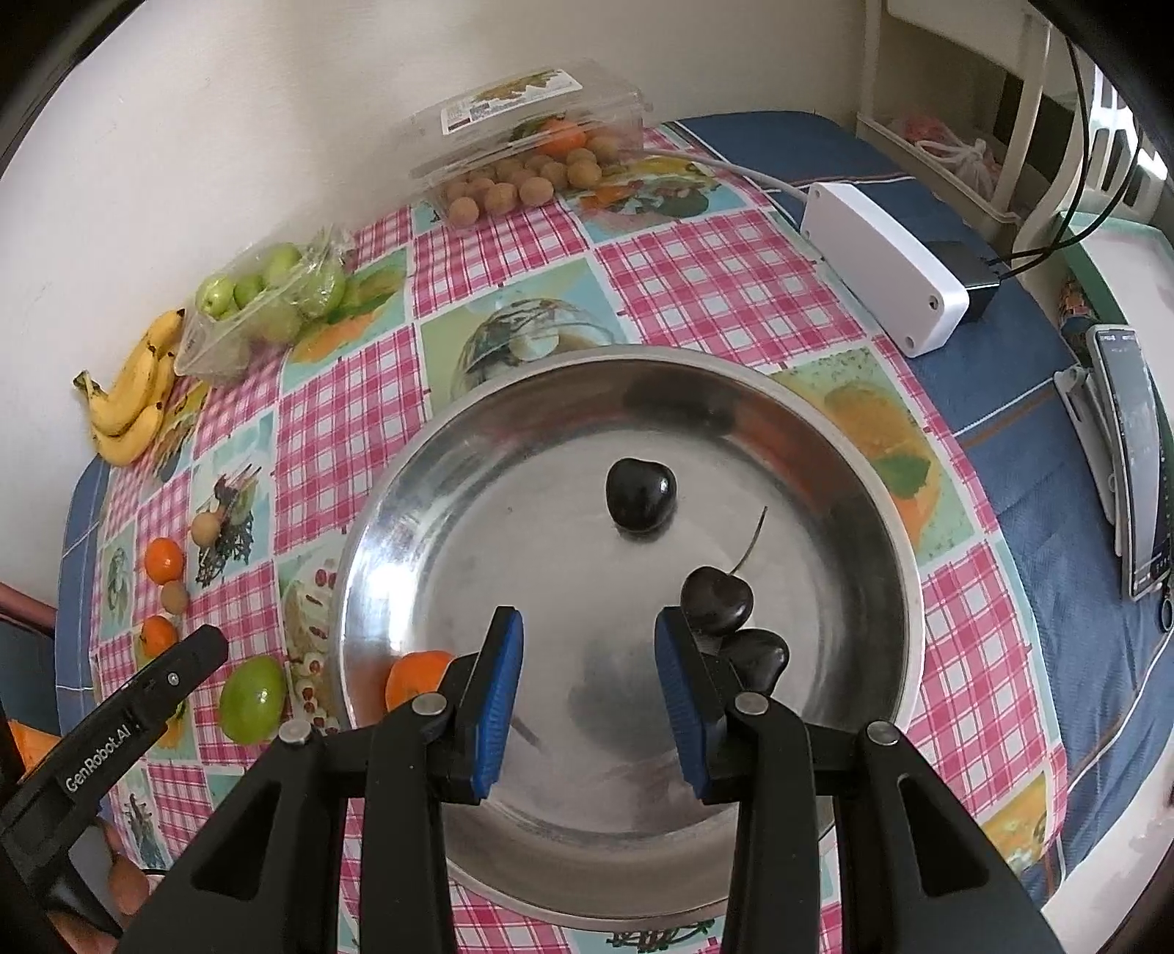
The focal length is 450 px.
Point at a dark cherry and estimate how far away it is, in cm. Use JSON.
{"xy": [642, 488], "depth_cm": 17.4}
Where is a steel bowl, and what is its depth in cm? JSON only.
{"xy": [593, 833], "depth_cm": 14.8}
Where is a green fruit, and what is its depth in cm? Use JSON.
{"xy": [250, 697], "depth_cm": 17.1}
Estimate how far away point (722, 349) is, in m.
0.215
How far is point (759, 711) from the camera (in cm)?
7.2
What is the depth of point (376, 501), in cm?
18.5
